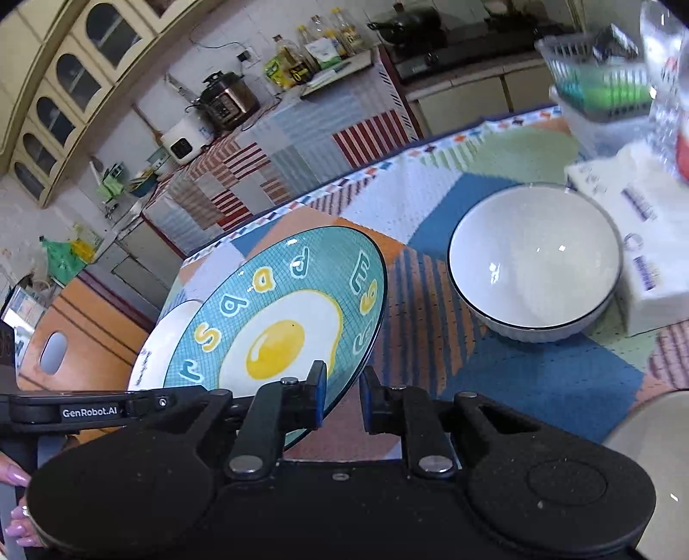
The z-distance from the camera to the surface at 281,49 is 40.9 inches.
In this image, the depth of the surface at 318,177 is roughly 47.5 inches.
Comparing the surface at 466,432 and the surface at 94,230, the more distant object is the surface at 94,230.
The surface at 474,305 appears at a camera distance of 6.9 inches.
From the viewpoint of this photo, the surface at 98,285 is 22.5 inches away.
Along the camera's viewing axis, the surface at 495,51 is 29.3 inches out.
